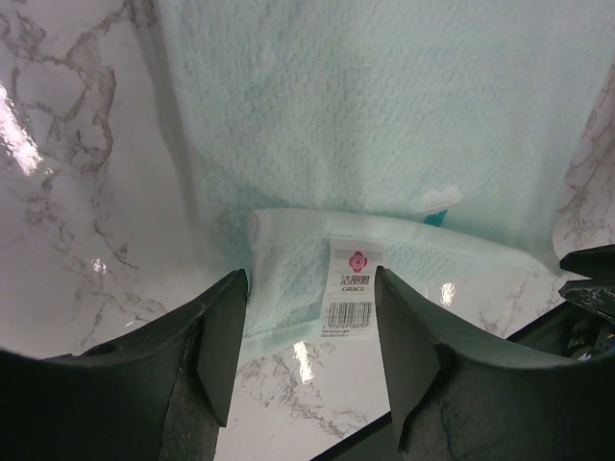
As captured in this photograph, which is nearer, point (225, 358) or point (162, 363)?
point (162, 363)

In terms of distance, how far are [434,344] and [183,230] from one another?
0.11m

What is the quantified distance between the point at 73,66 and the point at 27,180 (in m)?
0.04

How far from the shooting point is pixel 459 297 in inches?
10.25

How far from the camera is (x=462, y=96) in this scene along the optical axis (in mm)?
183

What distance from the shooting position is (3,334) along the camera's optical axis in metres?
0.13

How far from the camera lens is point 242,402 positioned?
0.20 m

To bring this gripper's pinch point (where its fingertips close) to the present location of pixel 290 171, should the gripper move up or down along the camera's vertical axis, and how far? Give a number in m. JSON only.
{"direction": "up", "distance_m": 0.043}

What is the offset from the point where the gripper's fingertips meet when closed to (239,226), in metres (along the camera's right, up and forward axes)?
(-0.028, 0.021, 0.005)

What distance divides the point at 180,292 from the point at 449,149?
0.476 feet

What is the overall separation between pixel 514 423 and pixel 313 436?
227 millimetres

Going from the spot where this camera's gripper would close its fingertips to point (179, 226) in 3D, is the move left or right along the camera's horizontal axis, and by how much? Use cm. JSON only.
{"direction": "left", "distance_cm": 5.1}

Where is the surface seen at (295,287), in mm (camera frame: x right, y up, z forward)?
(-8, -25, 169)

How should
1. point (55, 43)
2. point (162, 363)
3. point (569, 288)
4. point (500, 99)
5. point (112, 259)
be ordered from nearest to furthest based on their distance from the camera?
point (162, 363) < point (55, 43) < point (112, 259) < point (500, 99) < point (569, 288)

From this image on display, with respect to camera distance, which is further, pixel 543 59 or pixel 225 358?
pixel 543 59

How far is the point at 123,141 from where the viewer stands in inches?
4.96

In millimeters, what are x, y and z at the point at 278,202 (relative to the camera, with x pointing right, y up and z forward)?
(-14, 12, 157)

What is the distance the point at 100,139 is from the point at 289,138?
0.07 m

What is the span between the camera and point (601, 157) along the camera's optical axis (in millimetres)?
271

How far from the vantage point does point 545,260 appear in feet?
0.89

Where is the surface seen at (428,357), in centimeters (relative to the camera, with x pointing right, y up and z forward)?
(2.5, -2.7, 8.1)

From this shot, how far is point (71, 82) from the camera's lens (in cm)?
11.3

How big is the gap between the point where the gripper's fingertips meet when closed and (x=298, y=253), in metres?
0.02

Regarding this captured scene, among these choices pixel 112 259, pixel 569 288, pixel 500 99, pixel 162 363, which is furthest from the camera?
pixel 569 288

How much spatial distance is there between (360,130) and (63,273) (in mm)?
128

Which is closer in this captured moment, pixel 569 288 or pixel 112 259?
pixel 112 259

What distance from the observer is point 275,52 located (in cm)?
13.6
